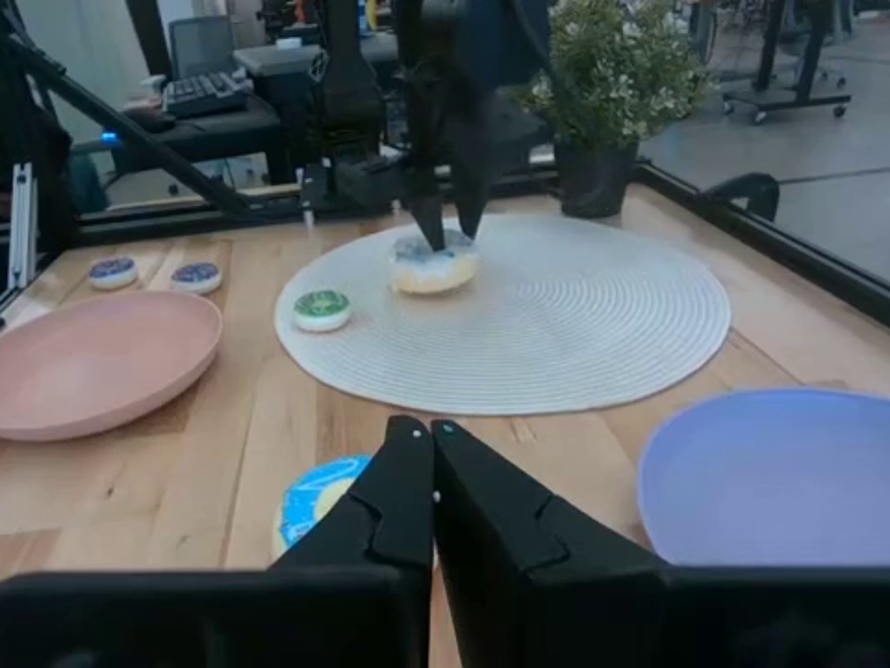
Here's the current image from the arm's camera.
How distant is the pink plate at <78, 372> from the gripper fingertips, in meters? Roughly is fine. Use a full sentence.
From the end effector fingertips to the pink plate at <78, 372> it is 0.43 m.
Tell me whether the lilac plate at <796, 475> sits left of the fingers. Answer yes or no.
No.
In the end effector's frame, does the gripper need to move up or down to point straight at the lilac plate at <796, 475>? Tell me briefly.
It's down.
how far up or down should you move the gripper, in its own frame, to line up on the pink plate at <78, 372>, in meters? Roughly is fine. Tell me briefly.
Shift 0.13 m down.
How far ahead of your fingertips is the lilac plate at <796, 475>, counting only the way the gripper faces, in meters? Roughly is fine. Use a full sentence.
The lilac plate at <796, 475> lies ahead of the gripper tips, along the gripper axis, by 0.16 m.
